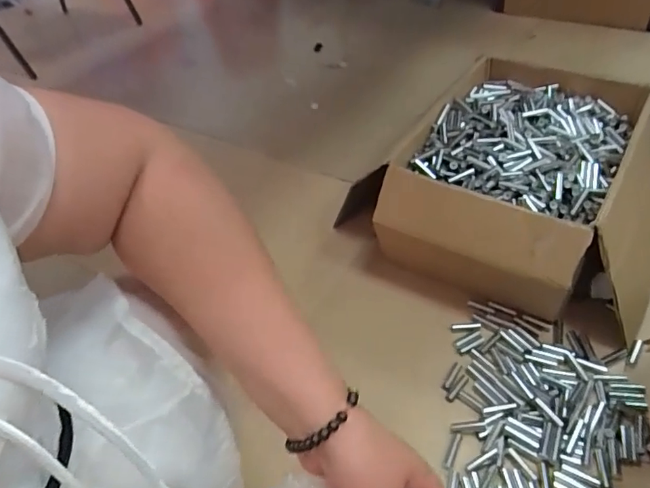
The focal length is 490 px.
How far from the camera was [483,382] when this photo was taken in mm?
774

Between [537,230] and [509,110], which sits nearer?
[537,230]

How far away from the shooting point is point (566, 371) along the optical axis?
30.04 inches

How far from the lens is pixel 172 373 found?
15.00 inches

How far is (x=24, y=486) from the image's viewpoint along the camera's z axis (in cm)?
21.9

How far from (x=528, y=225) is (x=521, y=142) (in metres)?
0.253

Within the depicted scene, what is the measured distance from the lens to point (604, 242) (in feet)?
2.252

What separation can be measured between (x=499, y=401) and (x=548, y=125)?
50.0cm

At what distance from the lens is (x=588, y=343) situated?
787mm

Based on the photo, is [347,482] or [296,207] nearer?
[347,482]

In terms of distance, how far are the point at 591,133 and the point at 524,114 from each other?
4.95 inches

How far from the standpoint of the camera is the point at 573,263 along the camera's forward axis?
0.678 metres

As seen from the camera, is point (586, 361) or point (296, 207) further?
point (296, 207)

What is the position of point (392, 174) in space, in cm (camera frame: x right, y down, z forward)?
(11.3, -11.6, 79.8)

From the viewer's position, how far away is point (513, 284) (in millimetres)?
760

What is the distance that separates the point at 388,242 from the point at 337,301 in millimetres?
161

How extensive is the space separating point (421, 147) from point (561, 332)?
15.89 inches

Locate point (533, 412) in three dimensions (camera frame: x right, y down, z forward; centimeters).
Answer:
(30.5, 24.3, 71.9)

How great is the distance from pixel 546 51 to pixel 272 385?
1542 millimetres

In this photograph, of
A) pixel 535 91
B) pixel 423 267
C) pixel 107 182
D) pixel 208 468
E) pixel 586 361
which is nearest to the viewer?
pixel 107 182

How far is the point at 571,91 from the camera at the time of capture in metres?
0.957

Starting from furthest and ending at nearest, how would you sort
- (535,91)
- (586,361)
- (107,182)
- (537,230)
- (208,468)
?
1. (535,91)
2. (586,361)
3. (537,230)
4. (208,468)
5. (107,182)

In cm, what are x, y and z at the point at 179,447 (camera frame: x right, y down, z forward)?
(-10.6, 14.9, 38.0)
